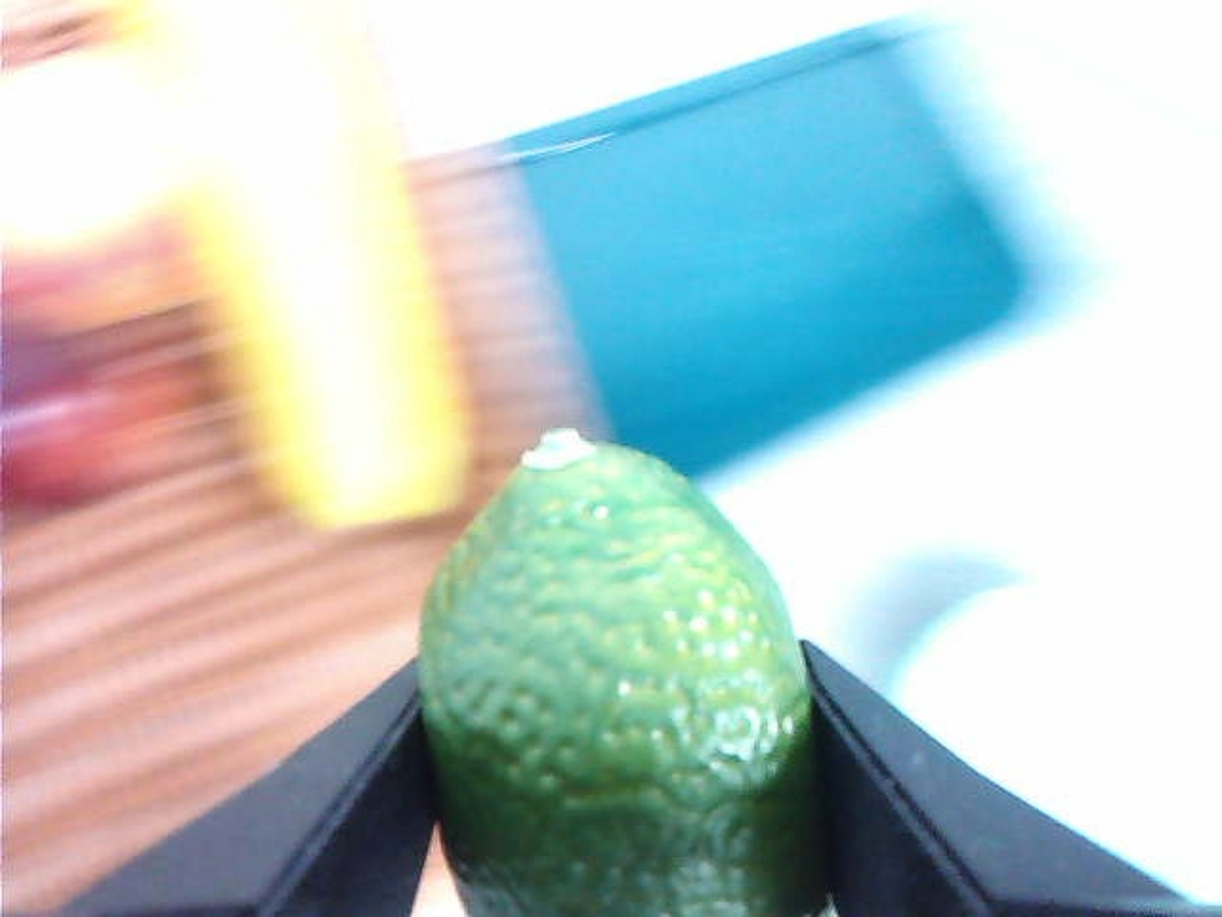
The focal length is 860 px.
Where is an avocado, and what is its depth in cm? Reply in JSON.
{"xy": [623, 671], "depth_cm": 8.5}
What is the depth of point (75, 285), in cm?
24.9
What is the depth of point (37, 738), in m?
0.256
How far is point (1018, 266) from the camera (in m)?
0.379
